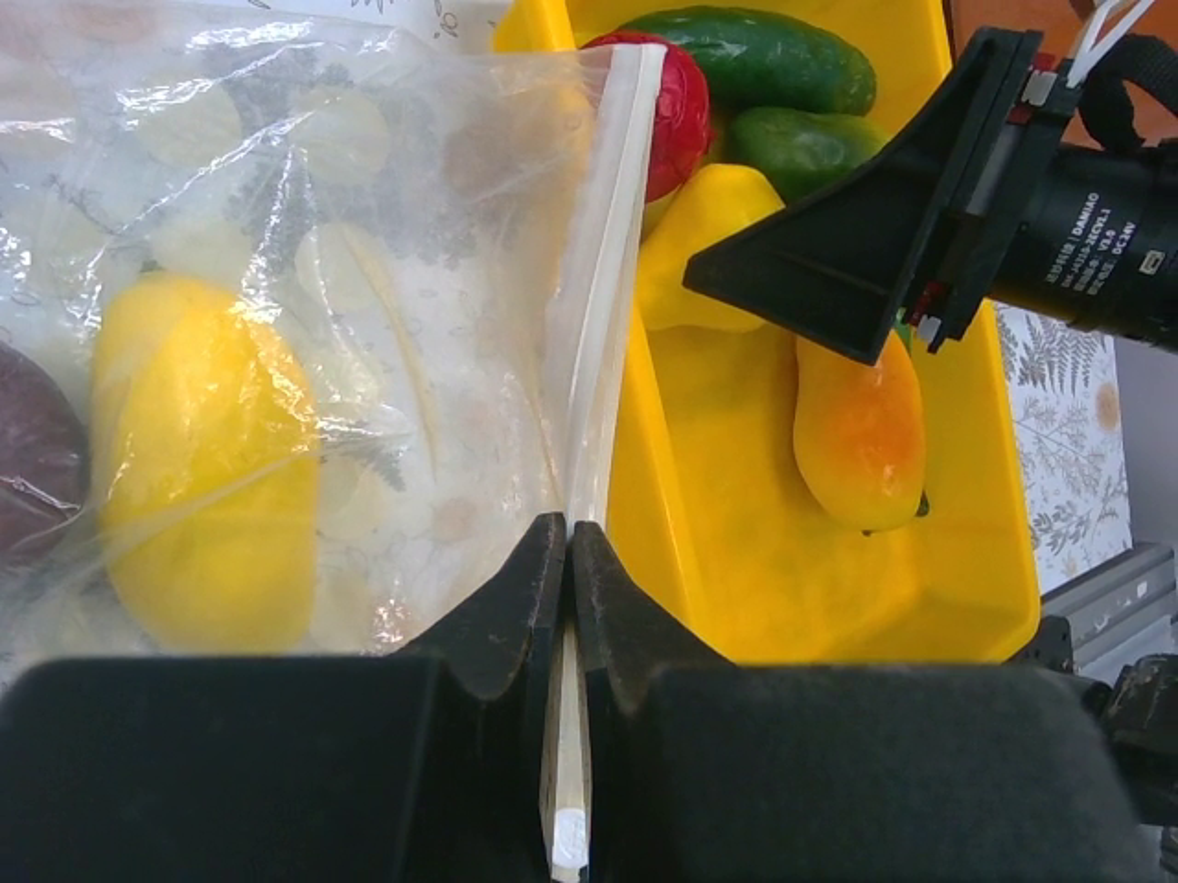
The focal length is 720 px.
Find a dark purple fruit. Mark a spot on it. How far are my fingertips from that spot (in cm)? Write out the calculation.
Where the fingertips would meet: pixel (567, 535), depth ≈ 14.9 cm
Dark purple fruit: pixel (43, 436), depth ≈ 21.5 cm
Forward = object depth - fingertip depth = 21.5 - 14.9 = 6.6 cm
Right of the fingertips ≈ -15.9 cm
Down from the fingertips ≈ -2.1 cm
Total distance = √(forward² + right² + down²) = √(6.6² + (-15.9)² + (-2.1)²) = 17.3 cm
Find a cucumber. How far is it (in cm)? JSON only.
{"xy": [759, 59], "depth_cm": 32.4}
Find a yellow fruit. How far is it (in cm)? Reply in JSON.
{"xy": [207, 442], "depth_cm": 20.7}
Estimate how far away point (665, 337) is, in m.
0.34
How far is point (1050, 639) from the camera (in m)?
0.53
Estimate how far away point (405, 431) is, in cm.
27.9
